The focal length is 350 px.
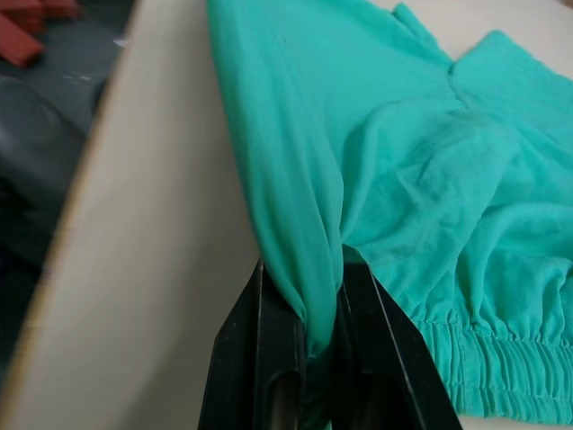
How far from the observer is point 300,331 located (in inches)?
2.38

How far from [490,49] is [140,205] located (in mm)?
295

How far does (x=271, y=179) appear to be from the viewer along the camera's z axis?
0.072m

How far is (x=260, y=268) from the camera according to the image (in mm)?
69

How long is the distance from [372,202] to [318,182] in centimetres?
5.3

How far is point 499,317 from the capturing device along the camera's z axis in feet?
0.402

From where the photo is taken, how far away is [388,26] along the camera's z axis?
22.9cm

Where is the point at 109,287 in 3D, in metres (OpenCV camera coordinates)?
(-0.061, 0.025, 0.122)

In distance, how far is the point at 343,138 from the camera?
0.466ft

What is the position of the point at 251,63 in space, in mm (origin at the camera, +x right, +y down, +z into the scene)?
(-9, -40, 93)

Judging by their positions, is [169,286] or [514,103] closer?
[169,286]

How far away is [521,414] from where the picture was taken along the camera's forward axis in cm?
10.8

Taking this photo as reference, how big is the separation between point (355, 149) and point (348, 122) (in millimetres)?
22

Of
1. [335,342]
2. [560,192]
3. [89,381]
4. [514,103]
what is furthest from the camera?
[514,103]

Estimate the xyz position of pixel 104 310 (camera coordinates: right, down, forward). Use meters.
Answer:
(-0.060, 0.032, 0.117)

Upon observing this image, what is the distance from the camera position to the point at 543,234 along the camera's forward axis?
149 millimetres

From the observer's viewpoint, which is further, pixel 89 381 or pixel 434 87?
pixel 434 87

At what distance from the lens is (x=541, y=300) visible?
0.129 meters

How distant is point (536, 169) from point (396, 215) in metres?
0.109

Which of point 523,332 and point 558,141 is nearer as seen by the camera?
point 523,332

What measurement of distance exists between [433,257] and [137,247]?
105 millimetres

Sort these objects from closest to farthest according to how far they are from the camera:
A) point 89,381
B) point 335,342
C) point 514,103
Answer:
point 335,342 < point 89,381 < point 514,103

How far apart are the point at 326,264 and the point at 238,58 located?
6.1 cm
